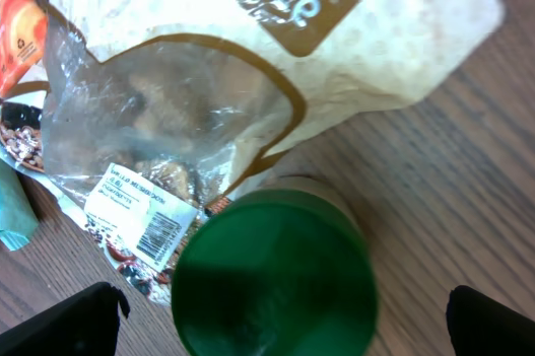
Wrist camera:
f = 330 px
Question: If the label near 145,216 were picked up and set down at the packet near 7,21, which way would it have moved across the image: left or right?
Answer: Left.

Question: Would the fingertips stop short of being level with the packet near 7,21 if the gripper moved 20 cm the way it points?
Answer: No.

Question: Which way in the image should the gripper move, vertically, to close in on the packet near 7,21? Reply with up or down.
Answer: Up.

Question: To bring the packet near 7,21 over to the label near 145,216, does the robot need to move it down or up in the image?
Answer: Down.

